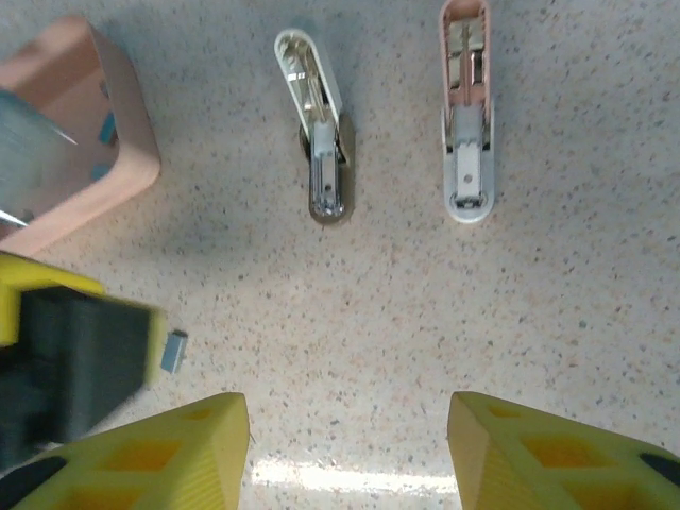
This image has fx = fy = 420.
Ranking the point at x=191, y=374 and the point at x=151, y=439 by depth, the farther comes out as the point at x=191, y=374.
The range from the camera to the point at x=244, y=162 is 285 millimetres.
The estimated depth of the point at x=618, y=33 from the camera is 218 millimetres.
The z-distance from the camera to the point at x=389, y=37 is 259 millimetres.
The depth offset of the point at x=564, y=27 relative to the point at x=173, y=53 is -87 millimetres.
